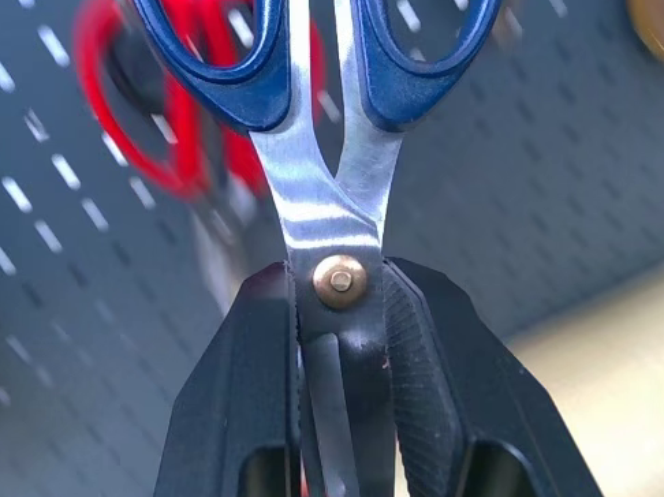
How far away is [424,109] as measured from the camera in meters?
0.09

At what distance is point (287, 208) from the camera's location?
0.09 m

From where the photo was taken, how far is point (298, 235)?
9.2 cm

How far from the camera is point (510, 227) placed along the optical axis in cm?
30.5

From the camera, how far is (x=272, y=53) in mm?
87

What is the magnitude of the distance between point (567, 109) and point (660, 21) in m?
0.05

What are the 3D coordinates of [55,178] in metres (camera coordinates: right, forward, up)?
(-0.115, 0.215, 0.029)

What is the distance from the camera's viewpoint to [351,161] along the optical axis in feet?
0.31

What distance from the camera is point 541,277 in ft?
1.10

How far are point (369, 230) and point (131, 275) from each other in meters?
0.18

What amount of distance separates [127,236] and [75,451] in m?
0.15

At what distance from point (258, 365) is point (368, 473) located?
0.128ft

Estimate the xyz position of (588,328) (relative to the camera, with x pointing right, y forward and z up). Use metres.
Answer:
(0.163, 0.355, -0.051)

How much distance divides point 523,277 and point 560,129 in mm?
92

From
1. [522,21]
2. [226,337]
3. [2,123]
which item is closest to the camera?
[226,337]

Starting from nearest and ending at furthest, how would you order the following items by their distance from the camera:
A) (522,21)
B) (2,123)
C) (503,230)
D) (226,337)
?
(226,337), (2,123), (522,21), (503,230)

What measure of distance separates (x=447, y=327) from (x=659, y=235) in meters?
0.33

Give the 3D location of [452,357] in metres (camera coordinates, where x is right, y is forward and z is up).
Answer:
(0.015, 0.070, -0.014)

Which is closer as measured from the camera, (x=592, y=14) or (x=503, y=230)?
(x=592, y=14)

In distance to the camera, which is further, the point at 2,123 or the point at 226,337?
the point at 2,123

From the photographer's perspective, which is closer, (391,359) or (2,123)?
(391,359)

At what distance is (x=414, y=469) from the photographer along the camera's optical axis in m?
0.07

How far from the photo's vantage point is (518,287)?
0.33m
